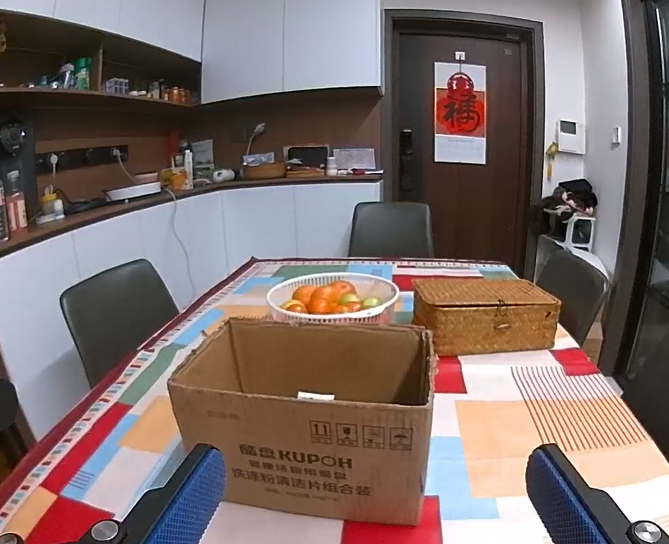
Camera-wise, point (x=470, y=215) or point (x=336, y=75), which is closer?

Point (x=336, y=75)

What's the camera's distance to point (x=477, y=239) in m? A rough figure will do.

2.6m

Check if point (x=105, y=254) is closer to camera than point (x=556, y=114). Reply YES or NO.

YES

Point (x=477, y=239) from point (x=336, y=75), distance in m? A rough figure will do.

1.4m

How far is point (x=366, y=124) from where the picture was taken in m? A rough figure will do.

2.3m

How far away from the viewer does point (x=129, y=199) sit in m? A rough figure will do.

1.5m

How far would I have to move to get from point (x=129, y=199) to point (x=105, y=254) in a straight line in m? A rough figure will do.

0.3m

Now find how far point (x=556, y=114) is from point (x=366, y=124). [m] A rough figure will do.

1.2m

